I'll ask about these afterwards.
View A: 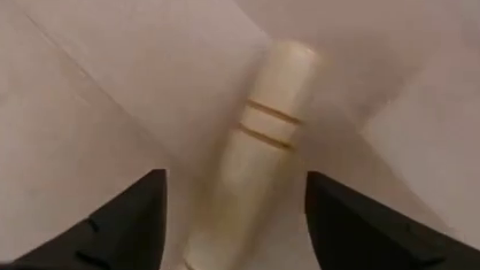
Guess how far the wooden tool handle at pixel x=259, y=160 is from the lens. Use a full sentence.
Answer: The distance between the lens and the wooden tool handle at pixel x=259, y=160 is 11.0 centimeters.
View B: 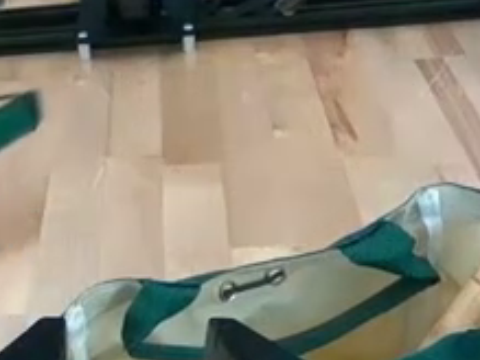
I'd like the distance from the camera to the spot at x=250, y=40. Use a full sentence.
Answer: The z-distance from the camera to the spot at x=250, y=40 is 77.2 centimeters.
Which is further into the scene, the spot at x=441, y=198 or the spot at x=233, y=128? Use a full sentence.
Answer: As for the spot at x=441, y=198 and the spot at x=233, y=128, the farther away is the spot at x=233, y=128.
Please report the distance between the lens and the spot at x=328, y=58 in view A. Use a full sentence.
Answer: The spot at x=328, y=58 in view A is at a depth of 11.4 centimeters.
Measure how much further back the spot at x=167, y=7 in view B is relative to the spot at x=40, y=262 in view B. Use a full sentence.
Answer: Seen from the camera, the spot at x=167, y=7 in view B lies further off than the spot at x=40, y=262 in view B by about 25.0 centimeters.
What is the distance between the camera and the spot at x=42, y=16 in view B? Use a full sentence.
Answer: The camera is separated from the spot at x=42, y=16 in view B by 78.1 centimeters.
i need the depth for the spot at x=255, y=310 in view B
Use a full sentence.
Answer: Seen from the camera, the spot at x=255, y=310 in view B lies at a depth of 34.7 centimeters.
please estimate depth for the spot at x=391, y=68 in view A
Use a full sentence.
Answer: The spot at x=391, y=68 in view A sits 11.7 centimeters from the camera.
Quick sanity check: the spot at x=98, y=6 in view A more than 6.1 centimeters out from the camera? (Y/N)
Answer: Y.
